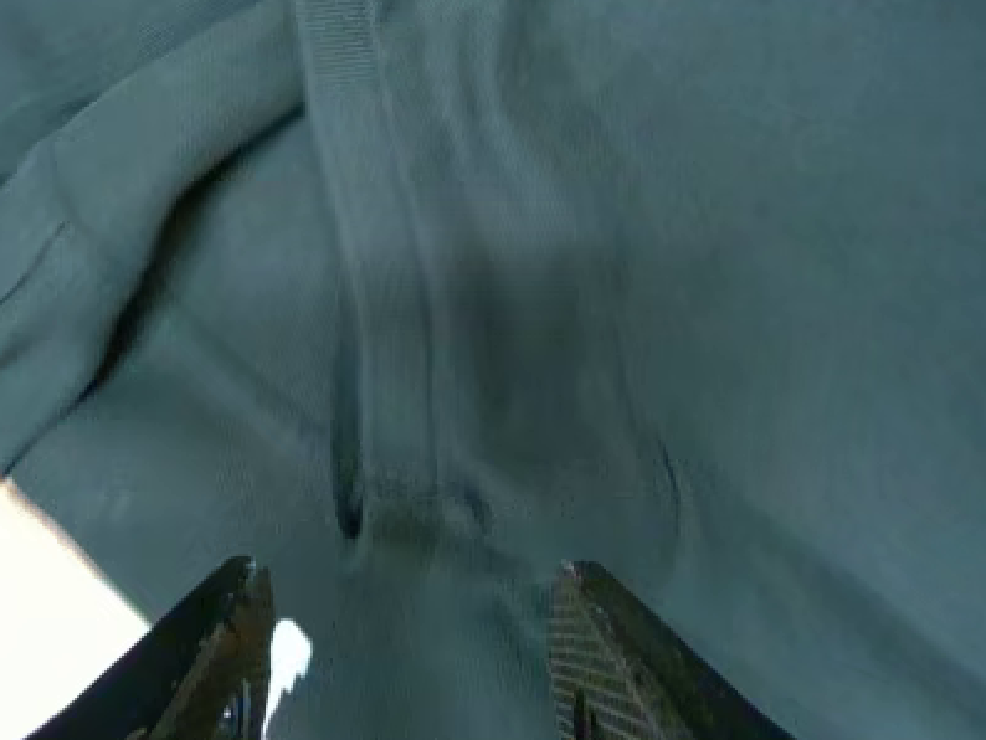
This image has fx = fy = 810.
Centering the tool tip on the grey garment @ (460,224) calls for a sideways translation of 1 cm right.
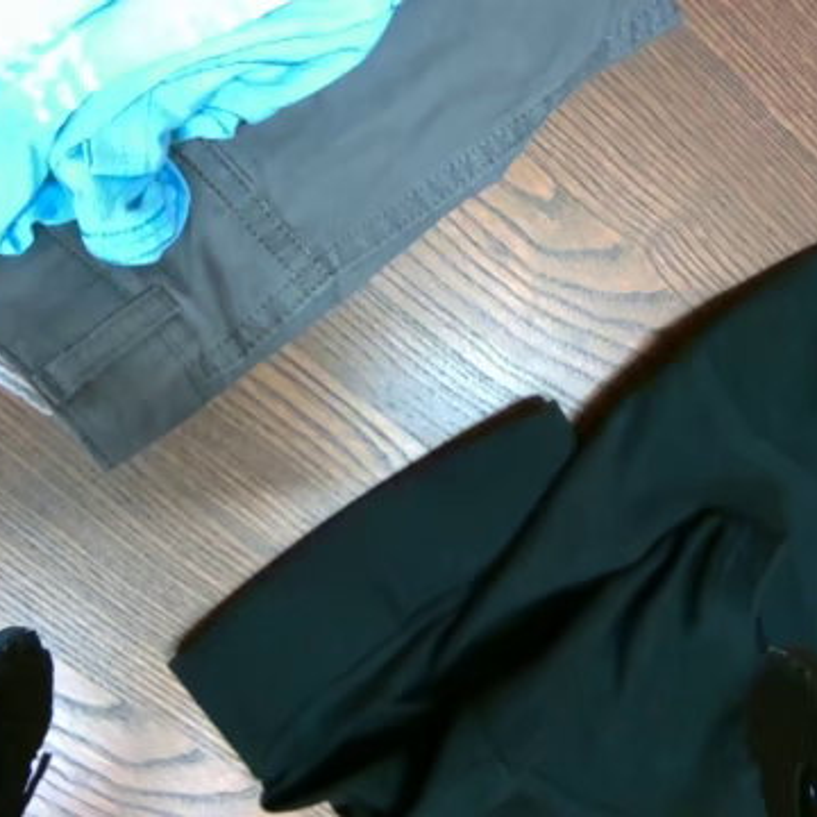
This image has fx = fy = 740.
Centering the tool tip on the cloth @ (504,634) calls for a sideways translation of 4 cm right.
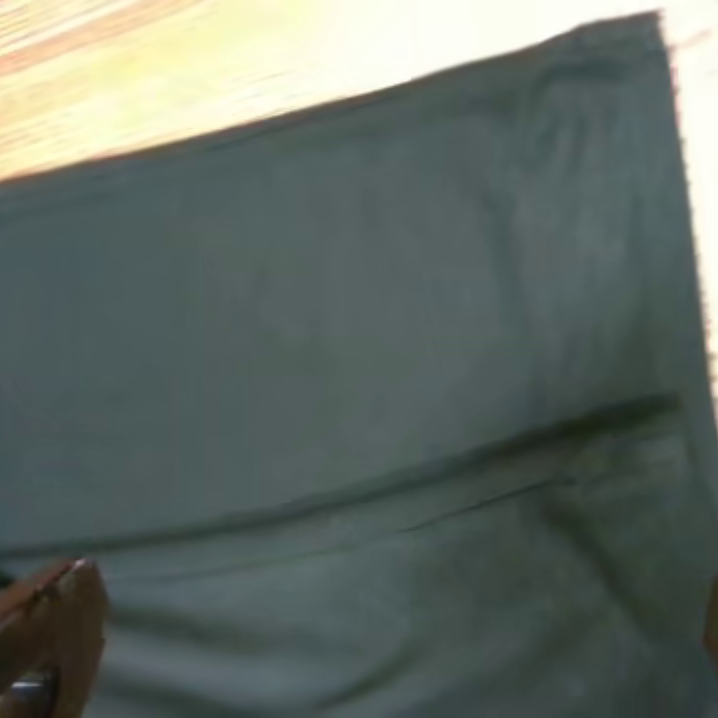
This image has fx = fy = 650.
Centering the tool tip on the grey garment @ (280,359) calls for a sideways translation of 6 cm left.
